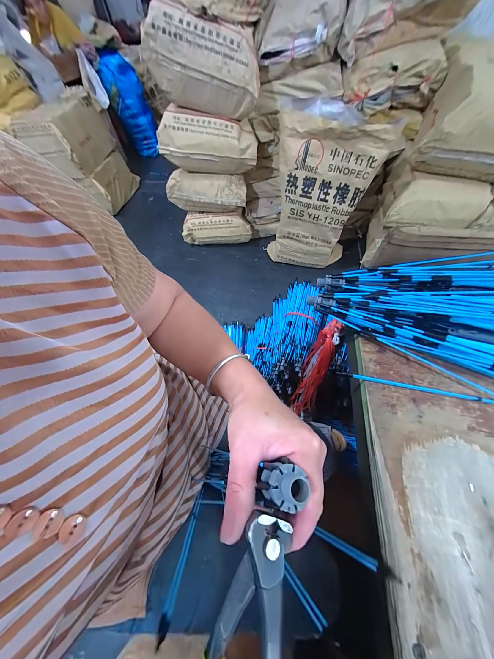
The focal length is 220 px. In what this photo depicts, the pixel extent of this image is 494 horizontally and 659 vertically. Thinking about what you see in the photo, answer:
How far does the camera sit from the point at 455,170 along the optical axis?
0.993 meters

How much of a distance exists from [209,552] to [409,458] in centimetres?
26.9

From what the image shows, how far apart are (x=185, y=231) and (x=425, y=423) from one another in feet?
5.805

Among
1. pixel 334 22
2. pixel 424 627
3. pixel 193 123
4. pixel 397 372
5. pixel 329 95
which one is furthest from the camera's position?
pixel 193 123

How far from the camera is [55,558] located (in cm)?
11.3

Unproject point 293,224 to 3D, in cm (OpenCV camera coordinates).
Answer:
(26.9, -60.5, 127.3)

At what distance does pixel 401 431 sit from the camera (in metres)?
0.233

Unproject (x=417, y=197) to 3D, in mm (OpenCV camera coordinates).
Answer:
(773, -602, 1008)

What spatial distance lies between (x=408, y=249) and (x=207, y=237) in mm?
1604

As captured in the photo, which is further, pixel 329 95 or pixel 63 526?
pixel 329 95

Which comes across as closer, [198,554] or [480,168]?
[198,554]

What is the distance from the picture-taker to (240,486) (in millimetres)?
143

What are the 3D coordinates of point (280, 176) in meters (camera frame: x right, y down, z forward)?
(0.216, -0.981, 1.419)

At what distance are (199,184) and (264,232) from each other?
1.891 ft

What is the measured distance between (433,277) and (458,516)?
9.87 inches

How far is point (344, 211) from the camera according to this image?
111.7 cm

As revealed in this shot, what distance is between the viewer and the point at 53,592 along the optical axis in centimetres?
12.0

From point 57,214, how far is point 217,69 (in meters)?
1.425

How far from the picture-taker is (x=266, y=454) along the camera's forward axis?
0.514 feet

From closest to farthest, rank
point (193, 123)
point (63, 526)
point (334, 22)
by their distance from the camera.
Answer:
point (63, 526) < point (334, 22) < point (193, 123)

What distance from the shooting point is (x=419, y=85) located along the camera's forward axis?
3.214 ft

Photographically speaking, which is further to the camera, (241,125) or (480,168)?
(241,125)

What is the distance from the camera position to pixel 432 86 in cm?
99.7
